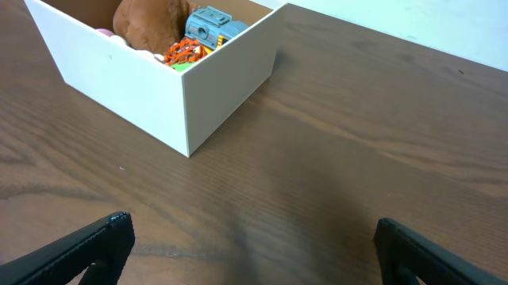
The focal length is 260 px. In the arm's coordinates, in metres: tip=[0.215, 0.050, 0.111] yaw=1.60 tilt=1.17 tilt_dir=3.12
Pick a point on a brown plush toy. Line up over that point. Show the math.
Brown plush toy: pixel (148, 20)
Where the gripper would land: below the image
Offset right in the image ≈ -0.115 m
Offset up in the image ≈ 0.258 m
Image right, in the arm's axes = (cos(yaw), sin(yaw)) = (cos(1.60), sin(1.60)) = (-0.029, 1.000)
Image up, in the arm's axes = (-sin(yaw), cos(yaw)) = (-1.000, -0.029)
Move = offset right · image right + offset up · image up = -0.115 · (-0.029, 1.000) + 0.258 · (-1.000, -0.029) = (-0.255, -0.122) m
New position = tip + move = (0.215, 0.050) + (-0.255, -0.122) = (-0.040, -0.072) m
Length of the move = √((-0.255)² + (-0.122)²) = 0.283 m
Lined up already (within 0.02 m)? 0.283 ≥ 0.02, so no
